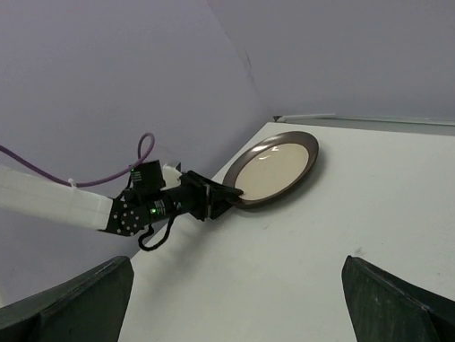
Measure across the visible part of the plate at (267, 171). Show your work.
True size ≈ 18.7 cm
Opposite edges: (240, 189), (315, 138)
Size in the image = √((315 - 240)² + (189 - 138)²) = 91 px
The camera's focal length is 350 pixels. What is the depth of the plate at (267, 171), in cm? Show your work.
Distance from the camera = focal length · true size / size in the image = 350 · 18.7 / 91 = 71.9 cm
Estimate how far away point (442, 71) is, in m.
0.547
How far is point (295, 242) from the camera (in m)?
0.579
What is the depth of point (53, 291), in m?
0.102
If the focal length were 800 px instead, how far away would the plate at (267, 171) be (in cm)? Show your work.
Distance from the camera = focal length · true size / size in the image = 800 · 18.7 / 91 = 164.4 cm
